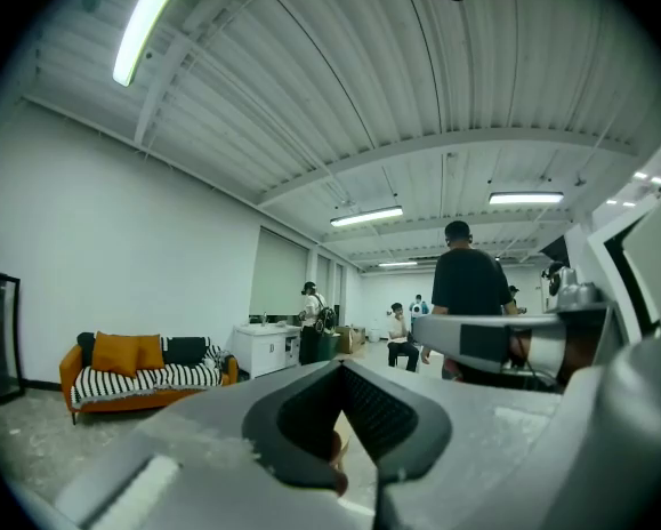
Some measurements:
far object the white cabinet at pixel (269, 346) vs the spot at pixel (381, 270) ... The spot at pixel (381, 270)
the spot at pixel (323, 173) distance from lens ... 6 ft
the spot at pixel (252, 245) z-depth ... 9 ft
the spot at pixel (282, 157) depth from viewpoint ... 6 ft
